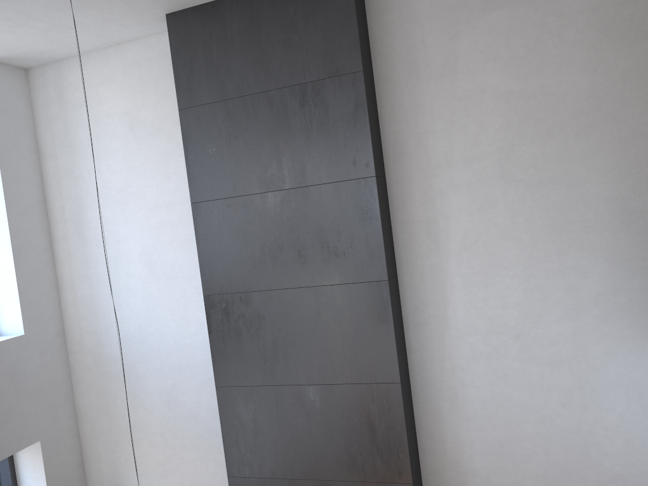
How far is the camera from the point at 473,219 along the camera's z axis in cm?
403

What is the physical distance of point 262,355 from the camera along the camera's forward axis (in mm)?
4307

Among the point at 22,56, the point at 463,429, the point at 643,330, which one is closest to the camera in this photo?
the point at 643,330

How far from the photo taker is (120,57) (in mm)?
4886

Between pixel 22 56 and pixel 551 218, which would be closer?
pixel 551 218

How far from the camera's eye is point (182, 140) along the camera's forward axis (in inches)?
173

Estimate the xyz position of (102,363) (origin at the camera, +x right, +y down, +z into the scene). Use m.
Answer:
(-2.05, 1.12, 5.21)

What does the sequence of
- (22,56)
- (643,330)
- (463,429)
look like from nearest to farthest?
(643,330)
(463,429)
(22,56)

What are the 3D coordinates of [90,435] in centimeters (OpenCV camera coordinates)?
(-222, 183, 533)

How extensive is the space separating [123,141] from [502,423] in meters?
3.87

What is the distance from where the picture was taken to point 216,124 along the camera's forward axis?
4.28m

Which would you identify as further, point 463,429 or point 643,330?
point 463,429

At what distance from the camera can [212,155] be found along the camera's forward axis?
4.31 m

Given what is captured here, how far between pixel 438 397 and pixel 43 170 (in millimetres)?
4079

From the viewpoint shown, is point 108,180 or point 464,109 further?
point 108,180

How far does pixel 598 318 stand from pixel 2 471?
5139 millimetres

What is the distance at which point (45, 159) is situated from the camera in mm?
5243

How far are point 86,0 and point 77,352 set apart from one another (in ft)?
10.3

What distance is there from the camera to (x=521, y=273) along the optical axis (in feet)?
13.0

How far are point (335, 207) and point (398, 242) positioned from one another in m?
0.57

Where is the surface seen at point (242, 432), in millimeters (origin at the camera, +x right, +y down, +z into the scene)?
(-646, 1493, 4421)

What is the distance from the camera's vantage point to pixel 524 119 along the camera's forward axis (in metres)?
3.87

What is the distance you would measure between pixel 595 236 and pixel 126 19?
3807 mm
